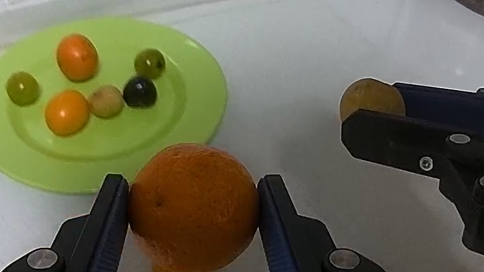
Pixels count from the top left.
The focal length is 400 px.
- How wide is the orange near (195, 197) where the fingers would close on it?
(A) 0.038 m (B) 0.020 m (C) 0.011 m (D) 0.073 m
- (A) 0.038 m
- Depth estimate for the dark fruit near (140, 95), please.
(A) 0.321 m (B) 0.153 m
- (A) 0.321 m
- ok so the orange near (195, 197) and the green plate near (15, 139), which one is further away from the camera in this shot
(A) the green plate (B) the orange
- (A) the green plate
